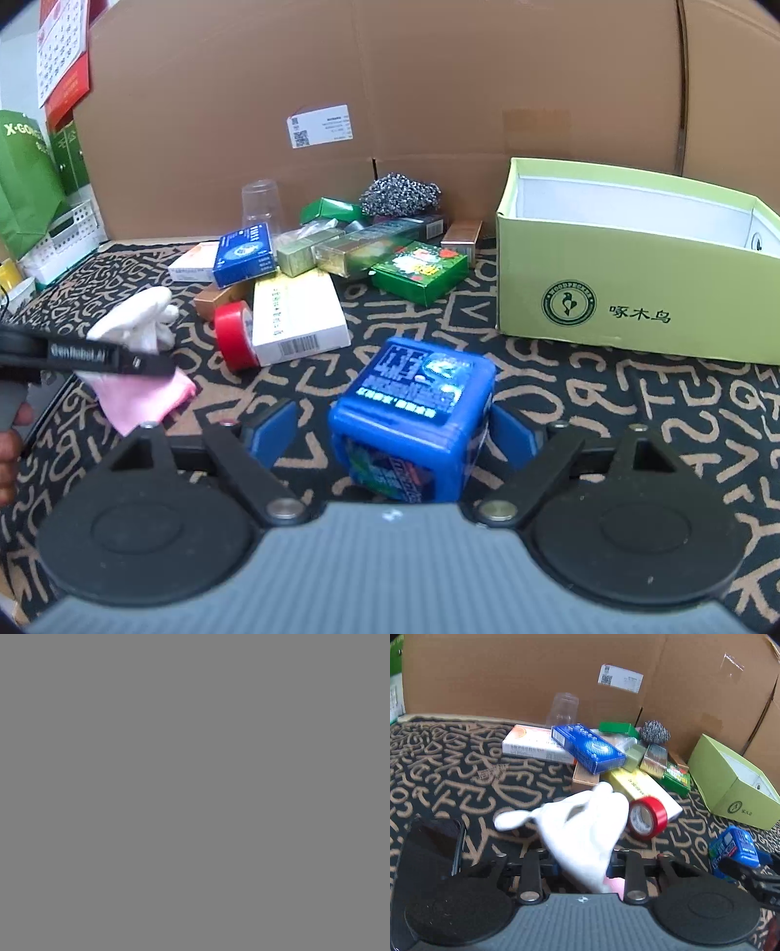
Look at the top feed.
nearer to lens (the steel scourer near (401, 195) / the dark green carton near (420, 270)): dark green carton
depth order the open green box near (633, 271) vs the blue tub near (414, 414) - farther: open green box
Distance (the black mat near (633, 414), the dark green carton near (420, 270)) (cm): 18.9
